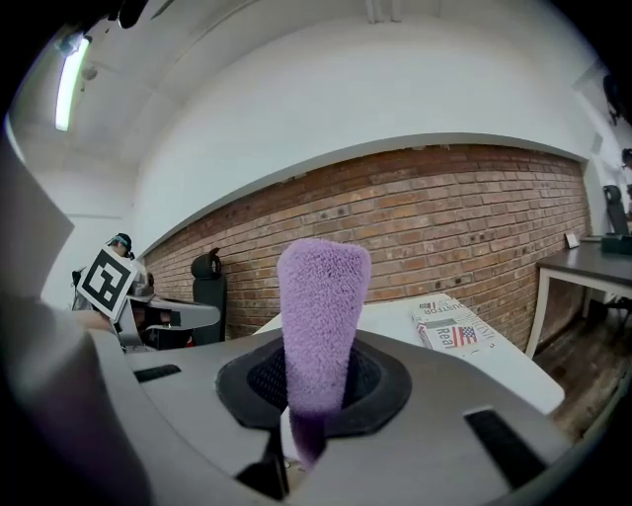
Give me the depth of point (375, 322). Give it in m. 0.489 metres
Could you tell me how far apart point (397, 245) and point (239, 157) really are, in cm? 92.6 centimetres
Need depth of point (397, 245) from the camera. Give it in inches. 24.5 inches
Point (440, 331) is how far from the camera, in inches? 11.2 inches
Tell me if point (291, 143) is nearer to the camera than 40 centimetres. no
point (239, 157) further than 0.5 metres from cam yes
